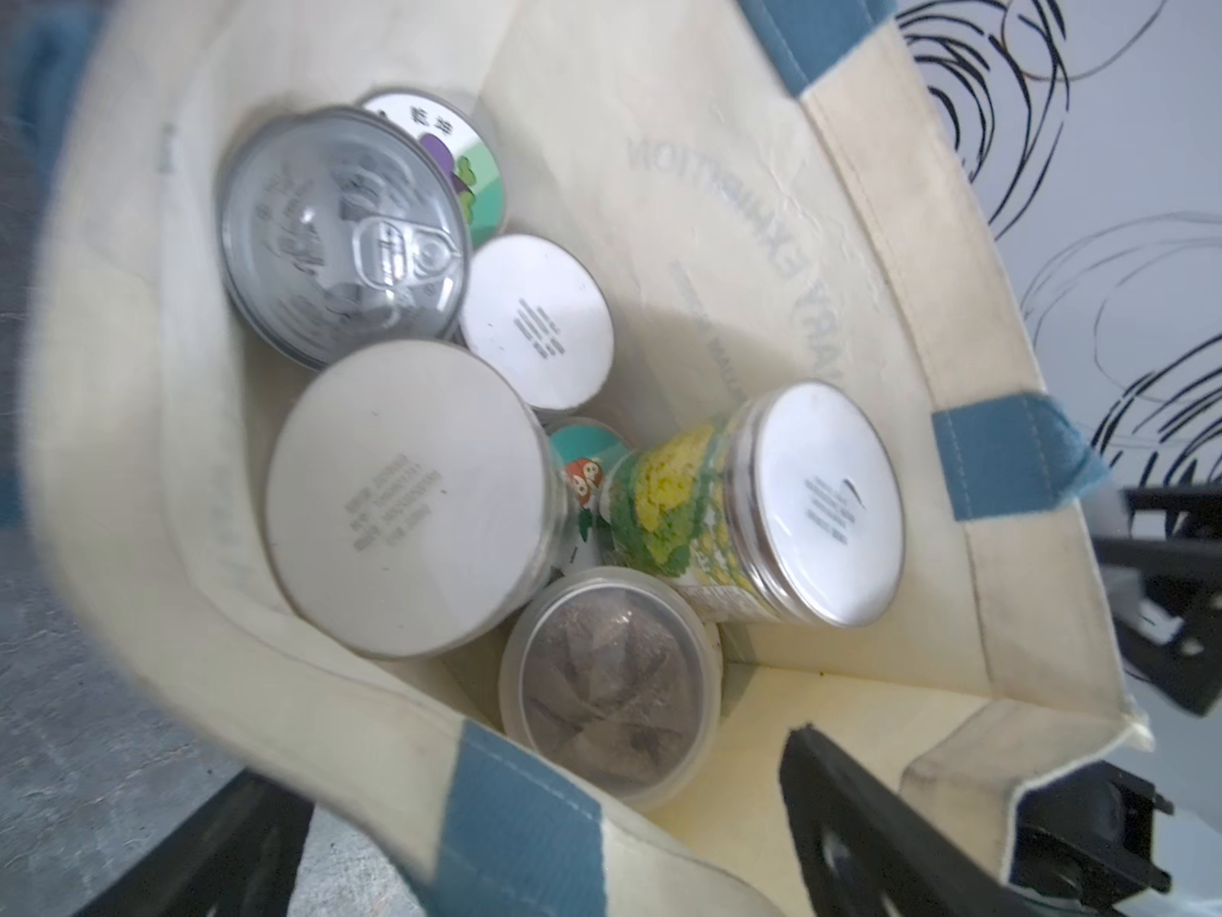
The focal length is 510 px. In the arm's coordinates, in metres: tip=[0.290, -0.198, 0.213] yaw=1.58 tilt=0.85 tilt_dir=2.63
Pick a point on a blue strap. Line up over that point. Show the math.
Blue strap: at (1020, 463)
Where the gripper would land: (522, 741)
Gap right in the image ≈ 0.166 m
Gap up in the image ≈ 0.065 m
Image right, in the arm's axes = (cos(yaw), sin(yaw)) = (cos(1.58), sin(1.58)) = (-0.009, 1.000)
Image up, in the arm's axes = (-sin(yaw), cos(yaw)) = (-1.000, -0.009)
Move = gap right * image right + gap up * image up = 0.166 * (-0.009, 1.000) + 0.065 * (-1.000, -0.009) = (-0.066, 0.165) m
New position = tip + move = (0.290, -0.198) + (-0.066, 0.165) = (0.224, -0.033) m
Distance to move = sqrt((-0.066)^2 + 0.165^2) = 0.178 m
Lined up before moving (within 0.02 m)? 0.178 >= 0.02, so no
